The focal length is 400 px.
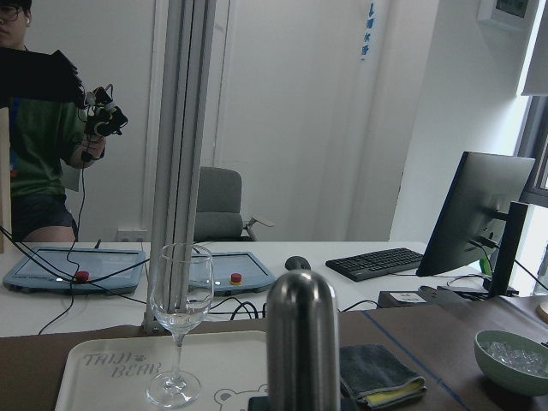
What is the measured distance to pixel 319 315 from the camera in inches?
4.43

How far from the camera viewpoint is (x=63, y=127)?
1.507 metres

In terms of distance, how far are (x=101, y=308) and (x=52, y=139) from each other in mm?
892

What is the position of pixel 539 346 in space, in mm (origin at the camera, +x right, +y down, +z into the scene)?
(448, 234, 669)

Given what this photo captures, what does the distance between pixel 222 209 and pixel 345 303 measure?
4.357 feet

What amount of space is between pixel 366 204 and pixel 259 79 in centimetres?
107.1

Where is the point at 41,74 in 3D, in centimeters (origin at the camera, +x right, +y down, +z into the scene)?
(-59.7, -34.3, 101.7)

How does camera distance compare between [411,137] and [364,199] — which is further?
[364,199]

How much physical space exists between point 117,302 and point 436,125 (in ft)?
6.742

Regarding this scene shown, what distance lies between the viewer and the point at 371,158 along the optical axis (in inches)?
100.71

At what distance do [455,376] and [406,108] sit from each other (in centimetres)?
192.4

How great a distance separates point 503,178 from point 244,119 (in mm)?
1821

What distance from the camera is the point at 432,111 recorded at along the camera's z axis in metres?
2.306

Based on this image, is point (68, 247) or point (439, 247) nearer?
point (439, 247)

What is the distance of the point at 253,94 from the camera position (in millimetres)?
2607

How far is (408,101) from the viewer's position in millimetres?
2299

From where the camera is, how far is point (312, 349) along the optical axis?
0.110 meters

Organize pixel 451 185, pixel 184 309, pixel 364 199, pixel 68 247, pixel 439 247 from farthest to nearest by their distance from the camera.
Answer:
pixel 364 199
pixel 68 247
pixel 439 247
pixel 451 185
pixel 184 309

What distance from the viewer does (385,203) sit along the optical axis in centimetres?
243.8

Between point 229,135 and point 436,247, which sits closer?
point 436,247

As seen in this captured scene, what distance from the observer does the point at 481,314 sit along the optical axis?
2.937 ft

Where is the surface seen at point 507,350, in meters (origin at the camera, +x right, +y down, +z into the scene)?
(0.393, 0.241, 0.669)

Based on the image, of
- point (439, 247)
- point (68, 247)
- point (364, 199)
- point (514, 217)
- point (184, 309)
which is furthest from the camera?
point (364, 199)
